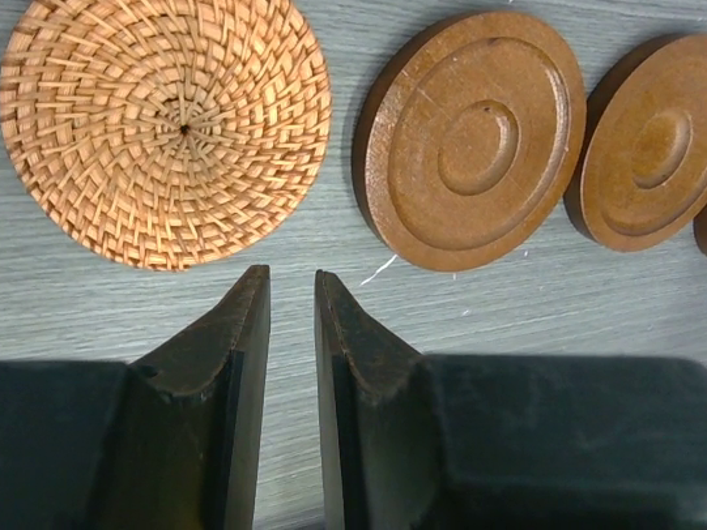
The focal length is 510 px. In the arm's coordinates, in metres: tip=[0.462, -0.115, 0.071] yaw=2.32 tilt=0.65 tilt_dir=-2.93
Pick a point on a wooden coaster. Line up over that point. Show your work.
Wooden coaster: at (164, 98)
Going straight down, the gripper lands at: (246, 226)
Offset right in the image: about -0.026 m
Offset up in the image: about 0.047 m
Image right, in the arm's axes = (cos(yaw), sin(yaw)) = (cos(2.32), sin(2.32)) = (-0.681, 0.732)
Image up, in the arm's axes = (-sin(yaw), cos(yaw)) = (-0.732, -0.681)
Move = offset right * image right + offset up * image up = -0.026 * (-0.681, 0.732) + 0.047 * (-0.732, -0.681) = (-0.017, -0.051) m
Goal = tip + move = (0.462, -0.115) + (-0.017, -0.051) = (0.445, -0.166) m
Length of the move = sqrt((-0.017)^2 + (-0.051)^2) = 0.054 m
Lined up before moving (within 0.02 m)? 0.054 >= 0.02, so no
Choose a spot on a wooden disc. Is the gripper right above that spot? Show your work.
Wooden disc: at (643, 178)
Going straight down, the gripper lands at: (246, 226)
Offset right in the image: about 0.208 m
Offset up in the image: about 0.003 m
Image right, in the arm's axes = (cos(yaw), sin(yaw)) = (cos(2.32), sin(2.32)) = (-0.681, 0.732)
Image up, in the arm's axes = (-sin(yaw), cos(yaw)) = (-0.732, -0.681)
Move = offset right * image right + offset up * image up = 0.208 * (-0.681, 0.732) + 0.003 * (-0.732, -0.681) = (-0.144, 0.150) m
Goal = tip + move = (0.462, -0.115) + (-0.144, 0.150) = (0.318, 0.035) m
Length of the move = sqrt((-0.144)^2 + 0.150^2) = 0.208 m
Lined up (within 0.02 m)? 0.208 >= 0.02, so no
